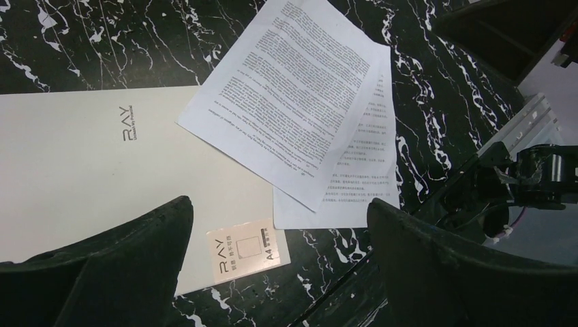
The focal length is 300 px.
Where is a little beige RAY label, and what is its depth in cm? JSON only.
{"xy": [243, 248], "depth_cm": 34.9}
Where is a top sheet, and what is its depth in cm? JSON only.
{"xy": [275, 108], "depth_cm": 39.7}
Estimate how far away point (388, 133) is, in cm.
46.3
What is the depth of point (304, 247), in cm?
38.8
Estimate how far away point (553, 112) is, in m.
0.63
